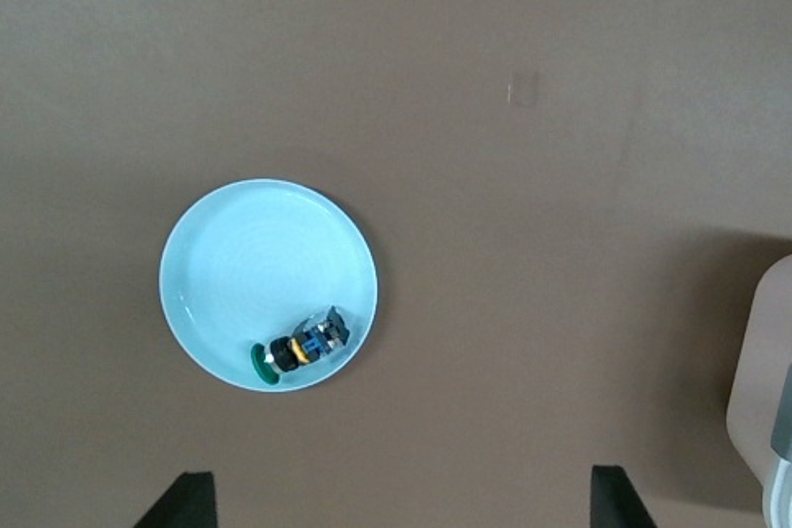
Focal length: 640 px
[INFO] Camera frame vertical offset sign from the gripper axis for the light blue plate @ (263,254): Up
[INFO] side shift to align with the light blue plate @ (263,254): Left: 15.1 cm
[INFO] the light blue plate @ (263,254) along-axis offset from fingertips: 39.1 cm
